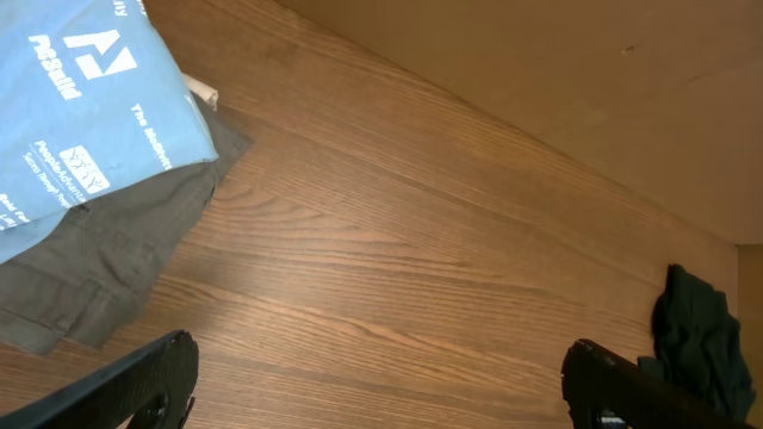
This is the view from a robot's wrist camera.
Tell me the gap between the fingertips and the grey garment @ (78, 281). A rough figure will do.
roughly 35 cm

